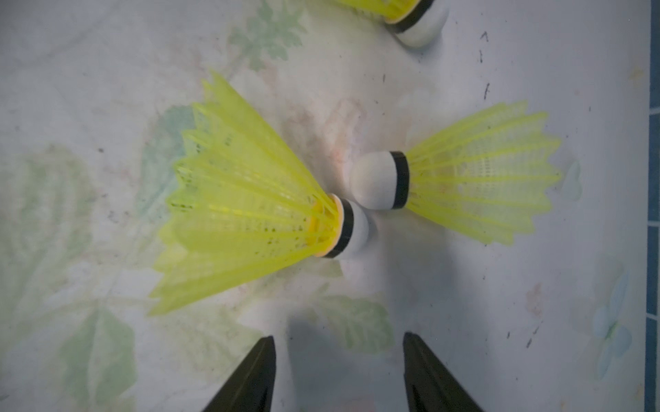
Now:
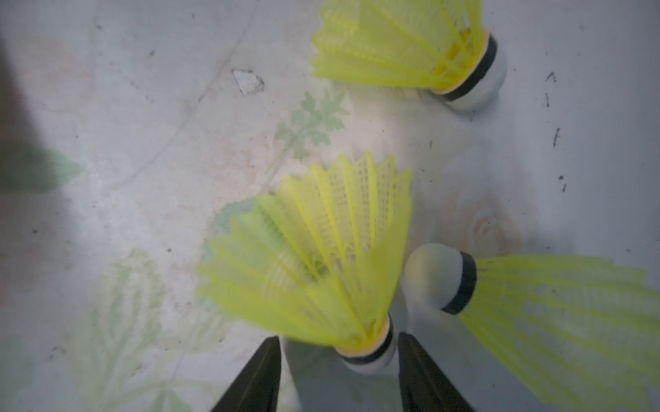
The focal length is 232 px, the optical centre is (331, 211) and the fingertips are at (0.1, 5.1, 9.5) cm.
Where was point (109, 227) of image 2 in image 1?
[16, 113]
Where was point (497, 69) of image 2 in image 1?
[441, 3]
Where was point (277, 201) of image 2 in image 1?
[232, 112]
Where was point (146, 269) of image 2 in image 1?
[70, 169]
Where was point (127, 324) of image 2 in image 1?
[45, 232]
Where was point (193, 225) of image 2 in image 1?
[130, 124]
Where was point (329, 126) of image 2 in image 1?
[286, 41]
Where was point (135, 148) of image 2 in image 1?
[52, 21]
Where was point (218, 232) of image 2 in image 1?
[163, 136]
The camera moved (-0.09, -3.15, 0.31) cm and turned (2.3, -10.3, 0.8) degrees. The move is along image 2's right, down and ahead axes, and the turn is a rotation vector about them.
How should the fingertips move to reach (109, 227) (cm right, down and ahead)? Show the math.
Match in image 1: (16, 113)
Lens distortion: small
Corrected for the turn = (16, 113) rotated by (-2.3, 10.3, -0.8) degrees = (114, 144)
Shift in y = 144 - 227 = -83 px
Pixels from centre = 144 - 211 = -67 px
Depth = (focal length × move down - pixels from centre × move ahead) / shift = (232 × (-3.15) - (-67) × 0.31) / (-83) = (-730.8 - (-20.77)) / (-83) = -710.03 / (-83) = 8.6 cm
Right of the camera = (x - centre x) × depth / focal length = (109 - 331) × 8.6 / 232 = -8.2 cm
Down from the camera = (y - centre y) × depth / focal length = (227 - 211) × 8.6 / 232 = 0.6 cm
Offset = (right, down, depth) - fingertips = (-8.2, 0.6, 8.6) - (0.1, 5.1, 9.5) = (-8.3, -4.5, -0.9) cm
Would closing now pinch that exact spot? no
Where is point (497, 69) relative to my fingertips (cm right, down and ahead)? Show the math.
Match in image 1: (441, 3)
Lens distortion: small
Corrected for the turn = (441, 3) rotated by (-2.3, 10.3, -0.8) degrees = (489, -4)
Shift in y = -4 - 69 = -73 px
Pixels from centre = -4 - 211 = -215 px
Depth = (focal length × move down - pixels from centre × move ahead) / shift = (232 × (-3.15) - (-215) × 0.31) / (-73) = (-730.8 - (-66.65)) / (-73) = -664.15 / (-73) = 9.1 cm
Right of the camera ≈ 6.5 cm
Down from the camera ≈ -5.2 cm
Offset = (right, down, depth) - fingertips = (6.5, -5.2, 9.1) - (0.1, 5.1, 9.5) = (6.4, -10.3, -0.4) cm
Would closing now pinch that exact spot? no
